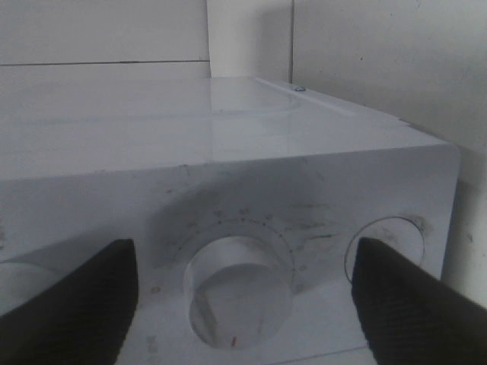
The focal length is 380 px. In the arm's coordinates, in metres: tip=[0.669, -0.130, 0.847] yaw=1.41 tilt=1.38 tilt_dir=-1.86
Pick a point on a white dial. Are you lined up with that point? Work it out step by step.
White dial: pixel (239, 284)
Spot straight below the gripper: (243, 266)
Gap right in the picture ~ -0.004 m
Gap up in the picture ~ -0.009 m
Picture right, in the arm's axes = (cos(yaw), sin(yaw)) = (cos(1.41), sin(1.41)) = (0.160, 0.987)
Picture up, in the arm's axes = (-sin(yaw), cos(yaw)) = (-0.987, 0.160)
Move = gap right * picture right + gap up * picture up = -0.004 * (0.160, 0.987) + (-0.009) * (-0.987, 0.160) = (0.008, -0.005) m
New position = tip + move = (0.669, -0.130) + (0.008, -0.005) = (0.677, -0.135) m
Length of the move = sqrt(0.008**2 + (-0.005)**2) = 0.009 m
Lined up (within 0.02 m)? 0.009 < 0.02, so yes
